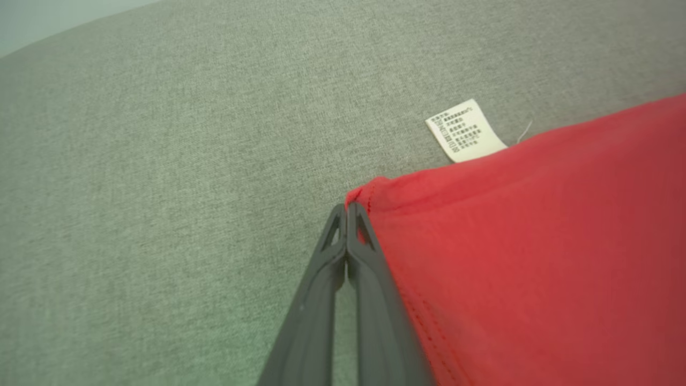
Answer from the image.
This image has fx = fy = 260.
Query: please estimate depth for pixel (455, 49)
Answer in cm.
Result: 14.8 centimeters
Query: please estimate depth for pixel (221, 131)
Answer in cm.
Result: 13.3 centimeters
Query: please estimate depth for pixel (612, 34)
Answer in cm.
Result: 15.3 centimeters
